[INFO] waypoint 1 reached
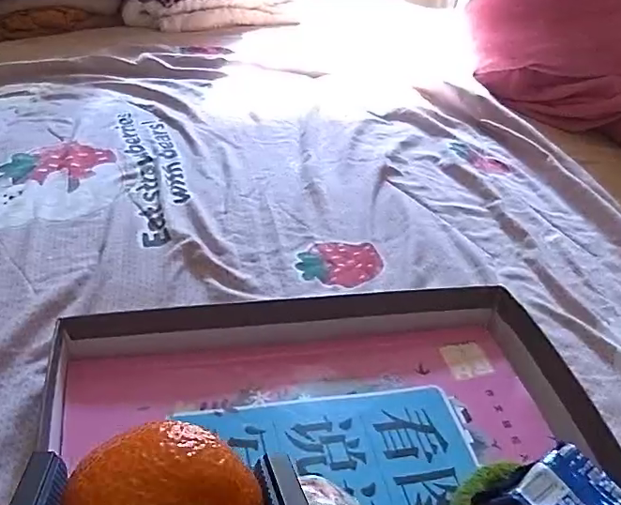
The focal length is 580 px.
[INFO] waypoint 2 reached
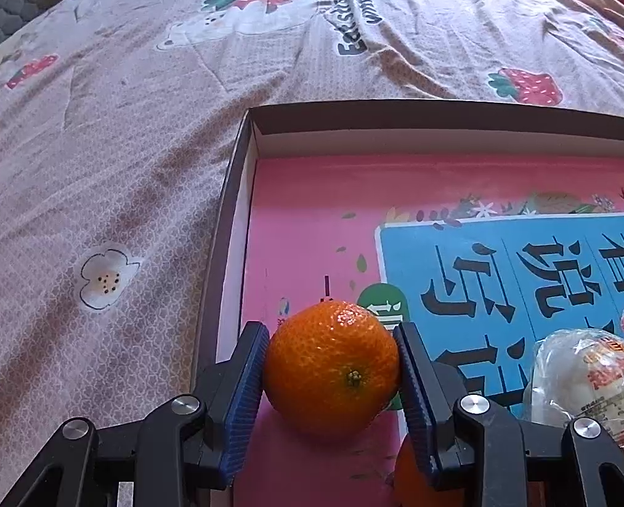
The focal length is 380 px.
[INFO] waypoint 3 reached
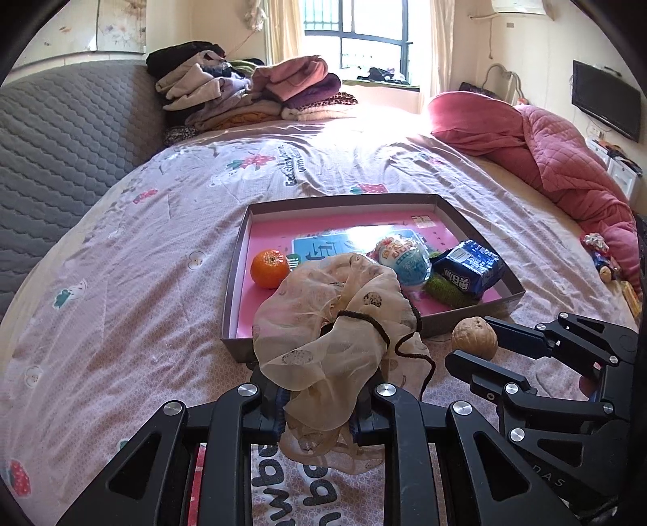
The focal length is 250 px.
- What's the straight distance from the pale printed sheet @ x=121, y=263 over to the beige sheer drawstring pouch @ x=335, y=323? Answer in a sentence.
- The vector from the pale printed sheet @ x=121, y=263 to the beige sheer drawstring pouch @ x=335, y=323 has a length of 36.2 centimetres.
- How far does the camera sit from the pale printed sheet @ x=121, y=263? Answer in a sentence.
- From the look of it, the pale printed sheet @ x=121, y=263 is 28.5 centimetres from the camera.
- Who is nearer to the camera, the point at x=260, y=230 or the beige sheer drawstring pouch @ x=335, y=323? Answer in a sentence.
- From the camera's viewpoint, the closer of the point at x=260, y=230 and the beige sheer drawstring pouch @ x=335, y=323 is the beige sheer drawstring pouch @ x=335, y=323.
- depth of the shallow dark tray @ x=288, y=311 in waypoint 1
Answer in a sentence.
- The shallow dark tray @ x=288, y=311 in waypoint 1 lies at roughly 35.8 centimetres from the camera.
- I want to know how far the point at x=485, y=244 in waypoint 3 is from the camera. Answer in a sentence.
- The range from the camera to the point at x=485, y=244 in waypoint 3 is 26.2 centimetres.
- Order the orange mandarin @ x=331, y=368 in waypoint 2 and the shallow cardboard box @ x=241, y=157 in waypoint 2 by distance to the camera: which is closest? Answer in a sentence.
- Looking at the orange mandarin @ x=331, y=368 in waypoint 2 and the shallow cardboard box @ x=241, y=157 in waypoint 2, the camera sits closer to the orange mandarin.
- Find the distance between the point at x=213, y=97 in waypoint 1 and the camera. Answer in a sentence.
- From where the picture was taken, the point at x=213, y=97 in waypoint 1 is about 68.9 centimetres away.
